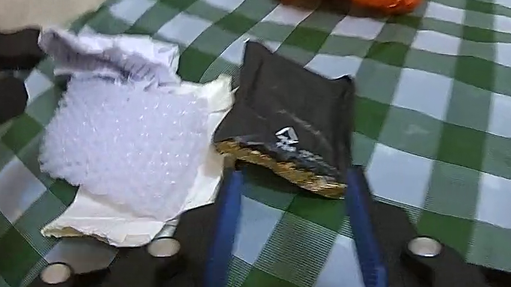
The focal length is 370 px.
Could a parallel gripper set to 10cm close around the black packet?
Yes.
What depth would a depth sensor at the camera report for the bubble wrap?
Around 15.9cm.
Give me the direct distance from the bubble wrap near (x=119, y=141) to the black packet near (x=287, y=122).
That's roughly 8.1cm.
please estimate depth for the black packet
That's 17.9cm.
